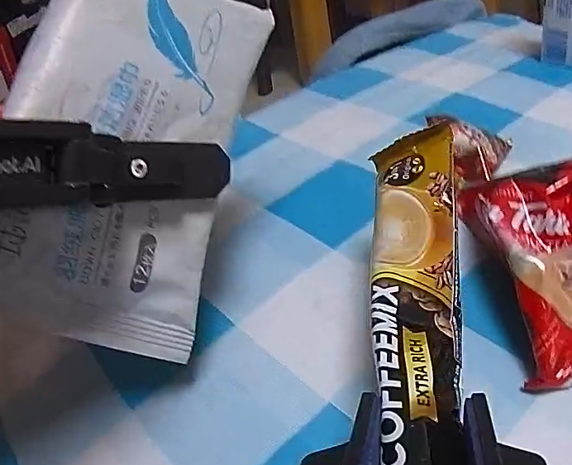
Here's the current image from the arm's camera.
Give me the range from the camera to the spot at (173,392). (in m) Answer in JSON.
Answer: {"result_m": 0.188}
Can you tell how far the checked cloth seen at (138,438) is from the camera? (in m) Answer in JSON.
Answer: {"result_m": 0.174}
Is the spot at (425,20) less than 0.89 m away from where the picture was taken? Answer in JSON.
Answer: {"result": true}
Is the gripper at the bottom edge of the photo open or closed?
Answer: Partly closed, around a sachet
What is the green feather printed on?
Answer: The feather is blue, on a white packet
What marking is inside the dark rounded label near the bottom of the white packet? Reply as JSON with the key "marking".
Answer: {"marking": "12枚入"}
